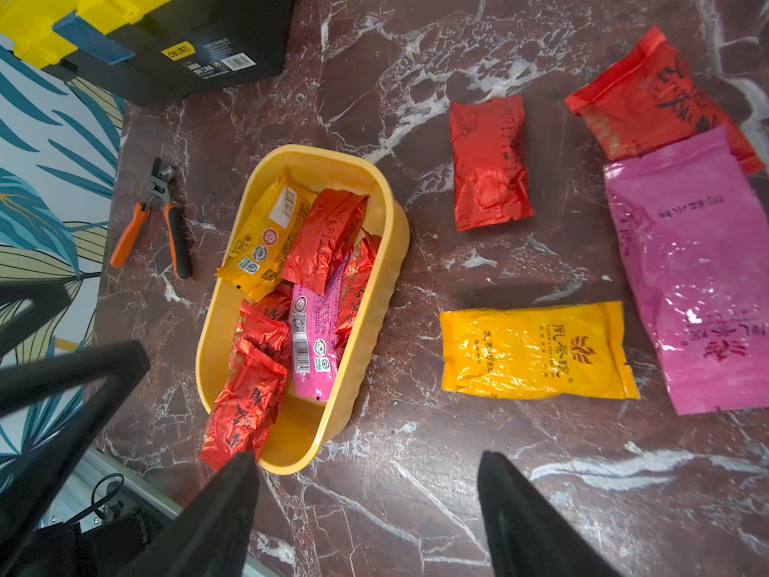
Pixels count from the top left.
L/R of the pink tea bag at pixel column 314, row 311 w.r.t. gripper - Left
required lateral move for the orange-yellow tea bag at pixel column 529, row 353 - Right
camera range to the orange-yellow tea bag at pixel column 529, row 353 - 207mm
the red bag at pixel column 490, row 173 camera distance - 234mm
Hand cam up/down from the tool axis for the red bag at pixel column 490, row 173 - Up
the red bag at pixel column 490, row 173 L/R of the jaws - Right
